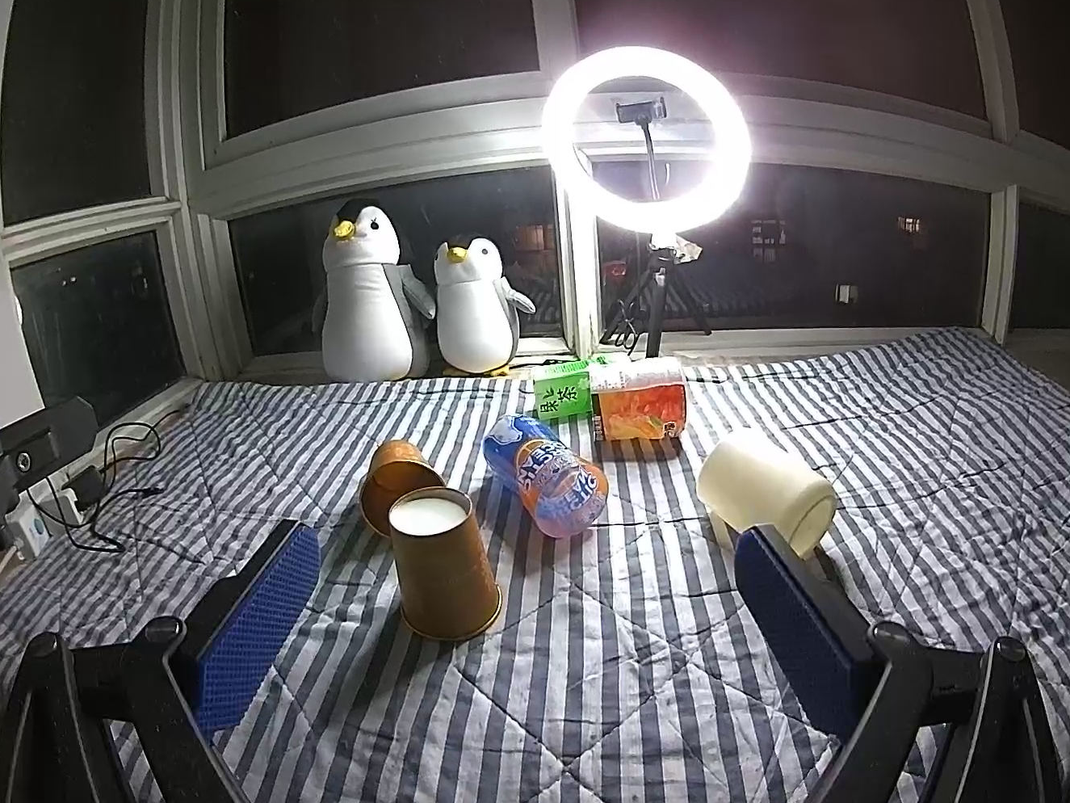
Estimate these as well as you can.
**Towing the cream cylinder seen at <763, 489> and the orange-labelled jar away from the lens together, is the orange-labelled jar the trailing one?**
no

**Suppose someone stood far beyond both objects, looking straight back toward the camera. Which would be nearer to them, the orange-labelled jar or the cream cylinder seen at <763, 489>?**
the orange-labelled jar

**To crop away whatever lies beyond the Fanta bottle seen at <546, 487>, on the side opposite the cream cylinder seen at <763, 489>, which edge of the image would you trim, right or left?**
left

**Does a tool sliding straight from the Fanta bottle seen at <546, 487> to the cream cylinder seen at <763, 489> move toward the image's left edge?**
no

